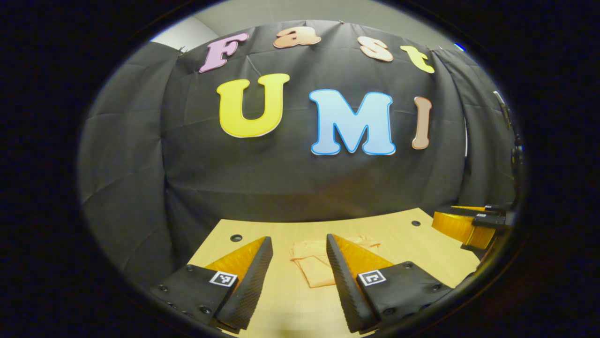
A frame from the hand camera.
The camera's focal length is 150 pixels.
how far away is the desk at (408, 239) from the camera in this shot
Use inches. -> 17.4 inches.
How far is the surface at (254, 77) away from the desk at (408, 239)? Use inches. -> 40.9 inches.
Looking at this photo, what's the depth of the surface at (230, 67)? Use inches. -> 20.3 inches.
